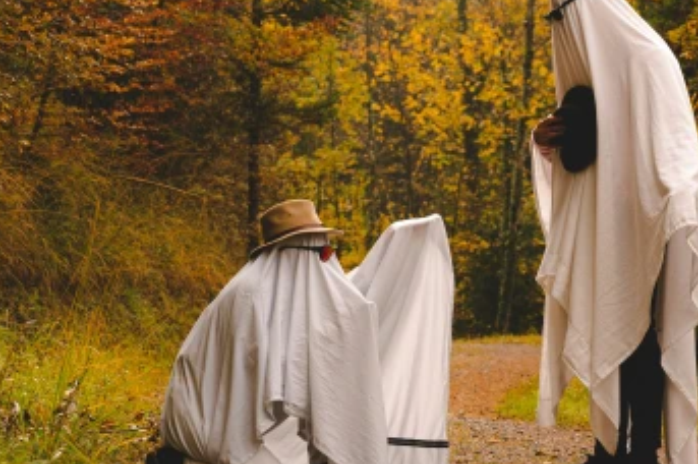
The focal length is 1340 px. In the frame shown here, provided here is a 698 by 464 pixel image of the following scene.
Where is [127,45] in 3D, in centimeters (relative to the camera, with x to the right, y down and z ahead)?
(-221, -186, 1353)

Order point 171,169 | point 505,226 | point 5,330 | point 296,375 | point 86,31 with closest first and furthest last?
point 296,375, point 5,330, point 86,31, point 171,169, point 505,226

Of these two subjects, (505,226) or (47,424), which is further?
(505,226)

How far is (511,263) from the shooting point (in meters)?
27.5

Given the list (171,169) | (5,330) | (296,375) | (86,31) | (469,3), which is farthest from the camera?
(469,3)

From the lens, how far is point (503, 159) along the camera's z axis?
31762 mm

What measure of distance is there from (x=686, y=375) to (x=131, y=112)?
12.0 m

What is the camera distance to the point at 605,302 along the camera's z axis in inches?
259

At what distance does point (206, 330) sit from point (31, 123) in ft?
26.7

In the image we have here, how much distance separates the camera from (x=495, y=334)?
2689 centimetres

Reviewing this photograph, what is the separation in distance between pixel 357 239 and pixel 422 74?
16.4 ft

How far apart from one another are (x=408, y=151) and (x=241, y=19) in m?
17.3

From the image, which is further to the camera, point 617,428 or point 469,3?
point 469,3

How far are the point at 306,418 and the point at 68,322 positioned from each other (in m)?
7.13

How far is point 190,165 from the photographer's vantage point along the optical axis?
18.8 m

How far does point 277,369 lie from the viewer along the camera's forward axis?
6.03 m

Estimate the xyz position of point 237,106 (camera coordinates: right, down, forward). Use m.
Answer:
(-1.65, -1.86, 20.02)

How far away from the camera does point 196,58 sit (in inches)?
736

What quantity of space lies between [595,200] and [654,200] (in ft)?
1.13

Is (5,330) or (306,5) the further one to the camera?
(306,5)

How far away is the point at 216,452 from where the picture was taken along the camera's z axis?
238 inches

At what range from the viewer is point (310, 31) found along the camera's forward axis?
1928cm

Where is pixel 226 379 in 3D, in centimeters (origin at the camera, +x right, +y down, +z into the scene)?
(-54, 66, 613)
